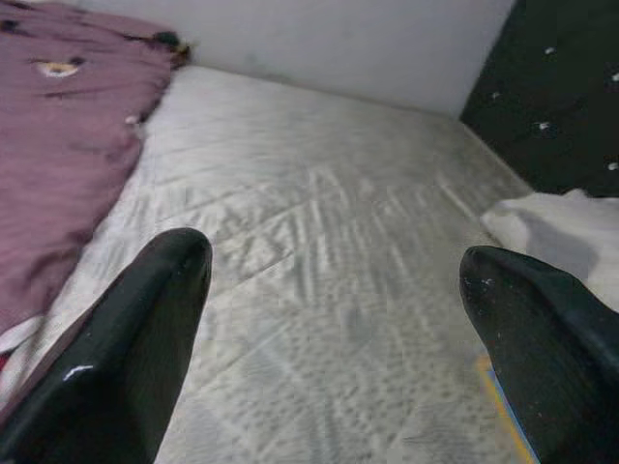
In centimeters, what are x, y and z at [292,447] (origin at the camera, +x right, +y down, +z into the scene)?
(-1.9, 23.7, 43.0)

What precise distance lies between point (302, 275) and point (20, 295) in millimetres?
376

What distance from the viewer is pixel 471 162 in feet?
4.10

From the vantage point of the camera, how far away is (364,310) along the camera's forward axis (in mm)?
619

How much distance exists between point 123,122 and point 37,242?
0.40 metres

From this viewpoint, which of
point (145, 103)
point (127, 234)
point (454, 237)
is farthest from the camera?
point (145, 103)

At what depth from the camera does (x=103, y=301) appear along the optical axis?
0.07 metres

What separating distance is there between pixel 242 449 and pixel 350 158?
78.5cm

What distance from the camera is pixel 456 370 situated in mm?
568

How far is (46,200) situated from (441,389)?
0.65 meters

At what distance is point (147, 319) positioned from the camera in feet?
0.21

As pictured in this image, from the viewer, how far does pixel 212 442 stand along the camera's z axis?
0.41 m

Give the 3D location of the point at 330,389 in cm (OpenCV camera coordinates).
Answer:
(2.5, 20.0, 49.6)

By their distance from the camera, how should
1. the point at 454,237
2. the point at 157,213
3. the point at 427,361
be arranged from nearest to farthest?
1. the point at 427,361
2. the point at 157,213
3. the point at 454,237

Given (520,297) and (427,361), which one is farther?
(427,361)

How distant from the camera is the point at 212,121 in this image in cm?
102.7

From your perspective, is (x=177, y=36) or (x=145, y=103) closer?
(x=145, y=103)

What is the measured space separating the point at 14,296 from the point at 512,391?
546 millimetres

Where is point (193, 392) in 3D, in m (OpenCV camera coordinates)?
(-0.133, 0.187, 0.452)

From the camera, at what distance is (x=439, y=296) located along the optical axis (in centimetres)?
69.3

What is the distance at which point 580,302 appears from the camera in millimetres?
68

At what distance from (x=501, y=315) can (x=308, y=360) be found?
0.47m

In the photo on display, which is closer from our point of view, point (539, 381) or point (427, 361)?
point (539, 381)
